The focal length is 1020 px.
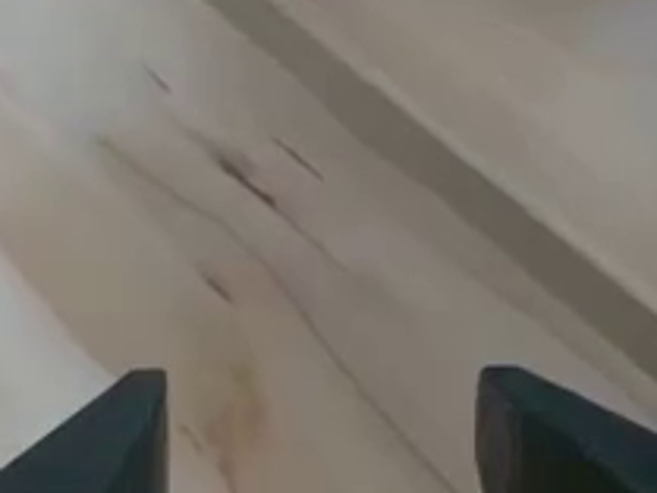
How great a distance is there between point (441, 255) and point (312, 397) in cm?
6.9

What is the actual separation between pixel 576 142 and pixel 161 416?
0.094 meters

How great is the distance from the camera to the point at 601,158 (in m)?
0.163

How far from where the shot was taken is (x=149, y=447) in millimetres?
89

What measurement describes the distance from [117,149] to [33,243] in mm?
48

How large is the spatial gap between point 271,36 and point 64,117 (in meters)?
0.192

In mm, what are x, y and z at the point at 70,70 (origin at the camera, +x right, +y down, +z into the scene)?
(-95, -65, 368)

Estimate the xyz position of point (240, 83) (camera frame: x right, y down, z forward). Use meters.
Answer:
(-0.033, -0.060, 0.374)

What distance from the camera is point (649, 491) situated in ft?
0.252

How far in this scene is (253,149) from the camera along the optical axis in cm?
35.5

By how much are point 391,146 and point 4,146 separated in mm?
210

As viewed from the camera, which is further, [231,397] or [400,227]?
[400,227]

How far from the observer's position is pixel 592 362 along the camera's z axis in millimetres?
318

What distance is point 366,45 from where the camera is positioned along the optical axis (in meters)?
0.174

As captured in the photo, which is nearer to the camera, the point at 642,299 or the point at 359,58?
the point at 642,299

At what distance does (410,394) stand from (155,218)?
0.327 ft

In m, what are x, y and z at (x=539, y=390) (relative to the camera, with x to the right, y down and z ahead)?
(0.019, 0.014, 0.099)

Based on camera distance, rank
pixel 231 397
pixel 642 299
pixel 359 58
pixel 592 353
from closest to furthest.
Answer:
1. pixel 642 299
2. pixel 359 58
3. pixel 231 397
4. pixel 592 353

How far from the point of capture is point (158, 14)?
39.3cm

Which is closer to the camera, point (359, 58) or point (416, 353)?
point (359, 58)

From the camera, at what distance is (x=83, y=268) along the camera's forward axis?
1.038 ft

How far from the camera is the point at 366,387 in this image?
30.4 cm

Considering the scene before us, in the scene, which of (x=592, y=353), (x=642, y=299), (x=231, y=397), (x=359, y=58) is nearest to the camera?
(x=642, y=299)
